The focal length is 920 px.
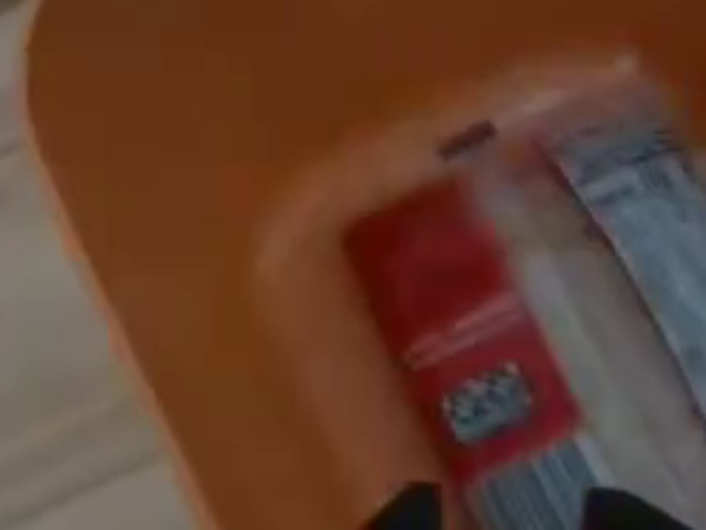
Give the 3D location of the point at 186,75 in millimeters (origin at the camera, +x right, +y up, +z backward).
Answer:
(-39, 44, -229)

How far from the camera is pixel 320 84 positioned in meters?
0.26

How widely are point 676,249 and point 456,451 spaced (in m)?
0.08

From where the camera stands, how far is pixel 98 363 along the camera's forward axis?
286mm

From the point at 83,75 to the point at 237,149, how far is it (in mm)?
66

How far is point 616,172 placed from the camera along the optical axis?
260mm

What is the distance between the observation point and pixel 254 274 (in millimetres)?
276

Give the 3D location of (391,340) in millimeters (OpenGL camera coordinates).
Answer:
(11, -22, -262)

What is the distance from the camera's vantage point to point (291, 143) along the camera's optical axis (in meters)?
0.28

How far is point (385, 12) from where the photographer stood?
0.25 meters

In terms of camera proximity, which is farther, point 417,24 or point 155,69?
point 417,24

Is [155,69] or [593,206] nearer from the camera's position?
[155,69]

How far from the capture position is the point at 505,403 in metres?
0.24

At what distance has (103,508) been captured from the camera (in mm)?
270

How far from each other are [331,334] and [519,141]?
0.08 meters

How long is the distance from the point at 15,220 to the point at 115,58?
11.6cm

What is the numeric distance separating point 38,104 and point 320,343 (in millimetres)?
115

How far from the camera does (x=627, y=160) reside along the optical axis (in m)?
0.26

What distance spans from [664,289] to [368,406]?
0.291 ft

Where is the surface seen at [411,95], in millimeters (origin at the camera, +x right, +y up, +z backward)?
(18, 50, -284)
